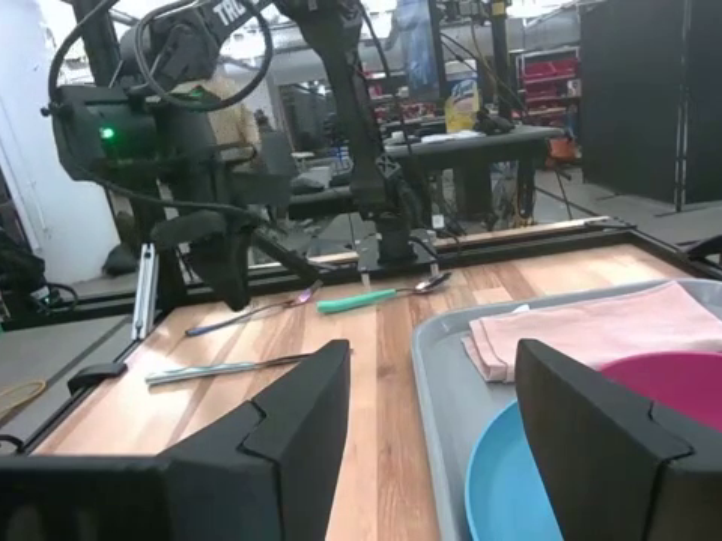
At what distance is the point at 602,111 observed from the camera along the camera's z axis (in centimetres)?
385.6

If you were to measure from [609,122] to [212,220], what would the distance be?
4151 mm

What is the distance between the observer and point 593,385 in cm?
7.8

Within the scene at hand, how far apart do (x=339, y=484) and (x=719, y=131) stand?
3.85 meters

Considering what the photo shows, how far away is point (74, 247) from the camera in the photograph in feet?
12.40

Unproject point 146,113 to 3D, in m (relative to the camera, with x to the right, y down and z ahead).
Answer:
(-0.182, -0.134, 0.423)

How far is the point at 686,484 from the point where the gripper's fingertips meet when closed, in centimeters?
6.0

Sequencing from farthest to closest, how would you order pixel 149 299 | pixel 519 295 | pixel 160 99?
pixel 149 299 → pixel 519 295 → pixel 160 99

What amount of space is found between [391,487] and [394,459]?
32 millimetres

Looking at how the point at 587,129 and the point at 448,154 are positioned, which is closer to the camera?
the point at 448,154

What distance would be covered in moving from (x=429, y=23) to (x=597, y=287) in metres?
1.02

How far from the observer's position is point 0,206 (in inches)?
142.75

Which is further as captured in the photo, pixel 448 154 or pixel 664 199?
pixel 664 199

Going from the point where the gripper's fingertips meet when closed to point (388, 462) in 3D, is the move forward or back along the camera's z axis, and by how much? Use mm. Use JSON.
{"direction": "forward", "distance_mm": 254}

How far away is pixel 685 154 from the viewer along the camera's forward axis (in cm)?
322.9

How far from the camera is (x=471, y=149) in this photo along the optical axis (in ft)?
4.30

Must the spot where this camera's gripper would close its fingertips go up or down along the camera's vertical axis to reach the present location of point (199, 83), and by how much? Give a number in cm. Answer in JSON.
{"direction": "up", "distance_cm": 19.0}

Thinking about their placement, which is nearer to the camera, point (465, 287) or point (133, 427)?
point (133, 427)

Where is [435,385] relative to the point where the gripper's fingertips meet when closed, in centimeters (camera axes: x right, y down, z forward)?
(5.4, 8.9, 34.6)

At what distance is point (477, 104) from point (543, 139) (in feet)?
0.79

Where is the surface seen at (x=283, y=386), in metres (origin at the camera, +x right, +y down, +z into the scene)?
(-0.012, 0.019, 0.080)

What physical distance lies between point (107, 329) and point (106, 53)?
0.41m

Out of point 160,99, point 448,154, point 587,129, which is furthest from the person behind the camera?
point 587,129

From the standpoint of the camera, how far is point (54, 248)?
3.68m

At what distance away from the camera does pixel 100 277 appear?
12.979ft

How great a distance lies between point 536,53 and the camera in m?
4.20

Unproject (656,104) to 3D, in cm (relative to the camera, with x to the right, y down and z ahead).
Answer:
(209.2, -117.7, 332.6)
